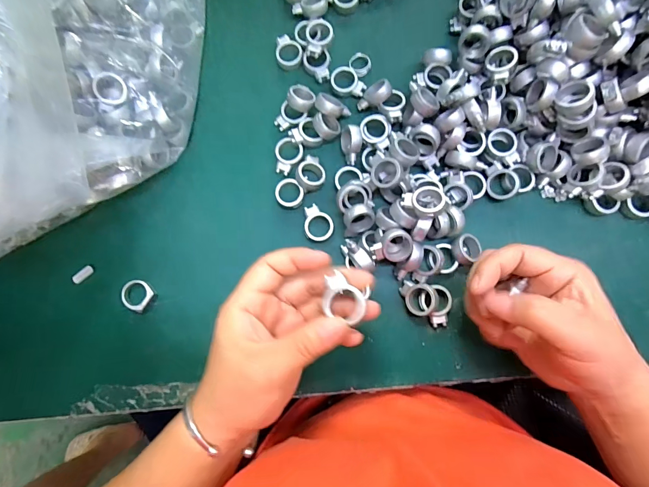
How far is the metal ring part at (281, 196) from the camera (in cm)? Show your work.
Opposite edges: (289, 178), (289, 209)
Actual size ≈ 2.8 cm
Apparent size = 209 - 178 = 31 px
Focal length ≈ 340 px
Depth = focal length · actual size / apparent size = 340 · 2.8 / 31 = 30.7 cm
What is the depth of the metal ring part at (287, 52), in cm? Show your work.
Opposite edges: (285, 34), (285, 70)
Actual size ≈ 3.4 cm
Apparent size = 70 - 34 = 36 px
Depth = focal length · actual size / apparent size = 340 · 3.4 / 36 = 32.1 cm
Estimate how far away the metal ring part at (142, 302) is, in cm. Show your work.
Opposite edges: (146, 282), (126, 308)
Actual size ≈ 2.9 cm
Apparent size = √((146 - 126)² + (308 - 282)²) = 33 px
Depth = focal length · actual size / apparent size = 340 · 2.9 / 33 = 29.9 cm
